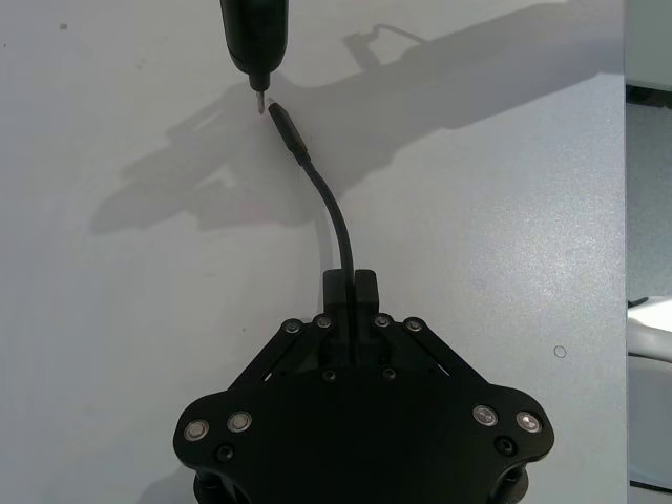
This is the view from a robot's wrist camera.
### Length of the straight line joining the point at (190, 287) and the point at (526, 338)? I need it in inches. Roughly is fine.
6 inches

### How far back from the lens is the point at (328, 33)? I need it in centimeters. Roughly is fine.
25 centimeters

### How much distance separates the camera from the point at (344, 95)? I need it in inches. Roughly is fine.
9 inches

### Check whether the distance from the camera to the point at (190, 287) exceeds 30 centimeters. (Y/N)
N

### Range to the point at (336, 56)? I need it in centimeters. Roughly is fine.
25 centimeters

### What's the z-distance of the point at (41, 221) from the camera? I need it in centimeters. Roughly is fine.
22 centimeters

